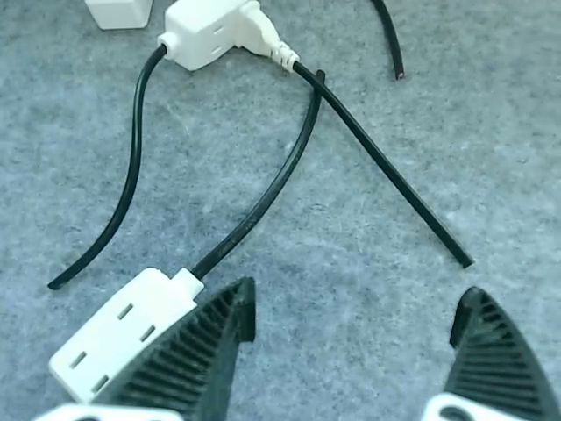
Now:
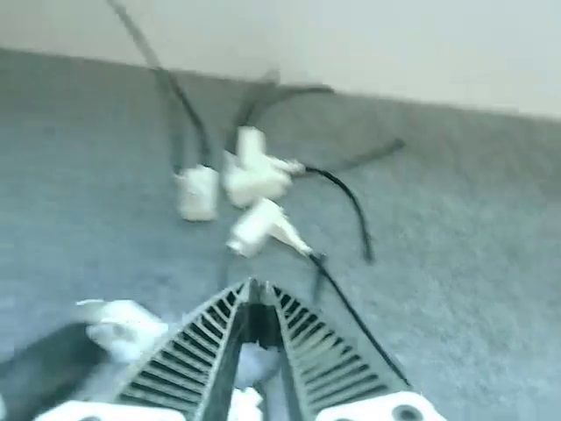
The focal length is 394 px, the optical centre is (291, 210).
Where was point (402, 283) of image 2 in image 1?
[455, 111]
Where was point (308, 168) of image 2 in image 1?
out of view
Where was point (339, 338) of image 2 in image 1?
on the gripper
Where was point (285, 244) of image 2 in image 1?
[259, 55]
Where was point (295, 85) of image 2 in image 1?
out of view
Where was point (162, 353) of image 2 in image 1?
on the gripper
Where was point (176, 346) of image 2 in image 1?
on the gripper
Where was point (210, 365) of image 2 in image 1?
on the gripper
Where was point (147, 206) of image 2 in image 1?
[39, 12]
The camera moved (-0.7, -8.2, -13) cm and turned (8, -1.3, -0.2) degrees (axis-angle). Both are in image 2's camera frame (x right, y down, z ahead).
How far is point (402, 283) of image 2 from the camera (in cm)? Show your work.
In image 1: (455, 111)
Lens distortion: small
With the camera's turn undone = (455, 111) rotated by (-8, 1.3, 0.2) degrees = (462, 168)
Disparity in y = 168 − 283 = -115 px
Pixels from centre = 168 − 210 = -42 px
Depth = (focal length × move down − pixels from centre × move ahead) / disparity = (394 × (-8.2) − (-42) × (-13)) / (-115) = (-3230.8 − 546) / (-115) = -3776.8 / (-115) = 32.8 cm
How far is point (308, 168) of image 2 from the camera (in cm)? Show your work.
In image 1: out of view, so can't triangulate
Depth by eye ≈ 39.9 cm
